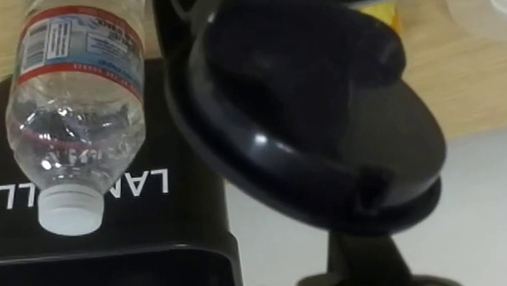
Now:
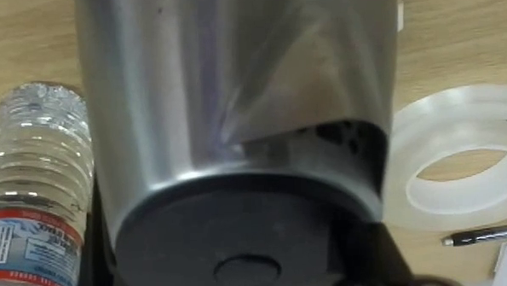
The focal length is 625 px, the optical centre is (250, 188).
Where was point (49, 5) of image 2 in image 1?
out of view
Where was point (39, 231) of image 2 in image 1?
[98, 26]
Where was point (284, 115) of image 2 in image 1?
out of view
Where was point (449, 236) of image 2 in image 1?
out of view
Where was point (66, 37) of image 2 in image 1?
out of view
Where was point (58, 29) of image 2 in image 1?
out of view
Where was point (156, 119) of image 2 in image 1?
out of view
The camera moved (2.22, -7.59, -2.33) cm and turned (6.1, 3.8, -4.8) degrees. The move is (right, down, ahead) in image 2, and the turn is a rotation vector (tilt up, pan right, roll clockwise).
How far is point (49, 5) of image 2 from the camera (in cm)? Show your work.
Match in image 1: out of view, so can't triangulate
Estimated depth ≈ 34.2 cm
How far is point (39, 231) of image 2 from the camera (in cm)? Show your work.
Match in image 1: (98, 26)
Lens distortion: small
With the camera's turn undone = (98, 26) rotated by (-6.1, -3.8, 4.8) degrees = (69, 79)
Parallax in y = 79 − 231 = -152 px
Pixels from centre = 79 − 188 = -109 px
Depth = (focal length × move down − pixels from centre × move ahead) ÷ parallax = (625 × (-7.59) − (-109) × (-2.33)) ÷ (-152) = (-4743.75 − 253.97) ÷ (-152) = -4997.72 ÷ (-152) = 32.9 cm
